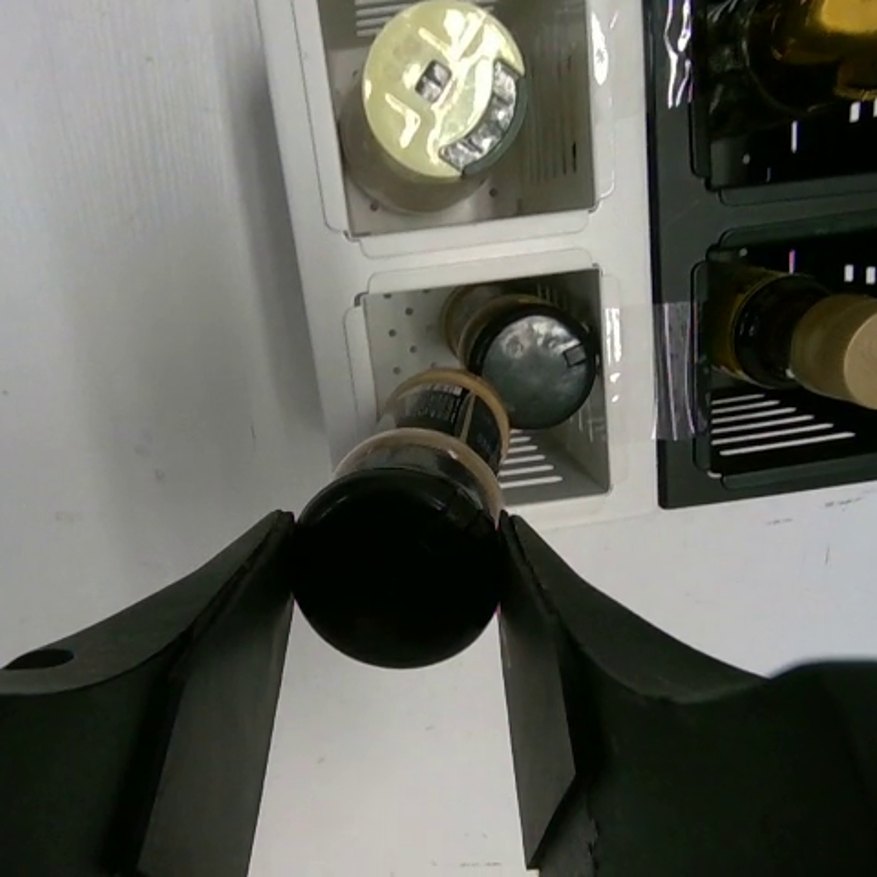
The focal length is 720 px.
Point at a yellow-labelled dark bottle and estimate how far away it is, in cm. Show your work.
Position in the image: (782, 333)
Endpoints: (810, 389), (830, 291)
Size in the image = sqrt((830 - 810)^2 + (389 - 291)^2) = 100 px
Physical size: about 2.9 cm
Distance from the camera = focal length * physical size / size in the image = 720 * 2.9 / 100 = 20.9 cm
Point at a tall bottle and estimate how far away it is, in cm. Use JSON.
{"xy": [786, 59], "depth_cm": 18.9}
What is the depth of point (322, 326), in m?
0.216
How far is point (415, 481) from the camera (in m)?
0.136
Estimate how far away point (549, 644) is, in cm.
8.6
